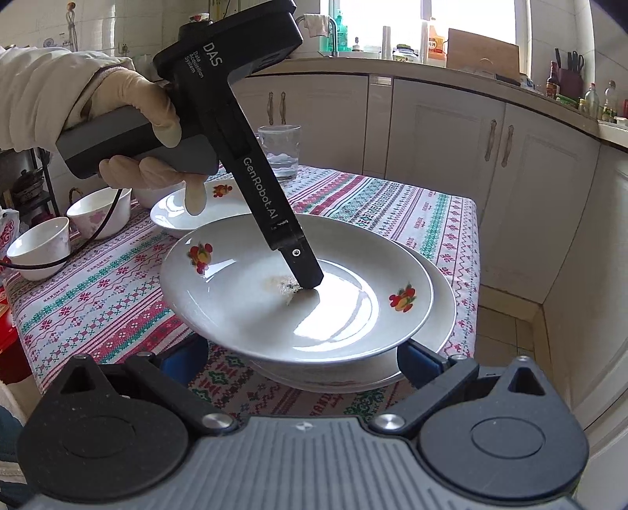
How far is the spot at pixel (x=420, y=469) located from the spot at pixel (x=412, y=217) in centimetres?
Answer:
38.8 cm
Range to the spot at pixel (x=242, y=45) in centimetres?
Answer:
12.4 cm
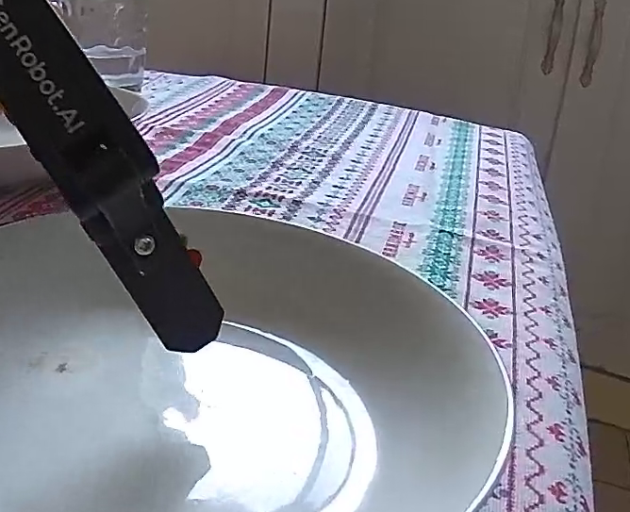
How far is the spot at pixel (x=542, y=357) located from the spot at pixel (x=180, y=422) in centimetres?
Answer:
15.1 cm
Range to the spot at pixel (x=376, y=118) in centimetres?
Answer:
57.4 cm
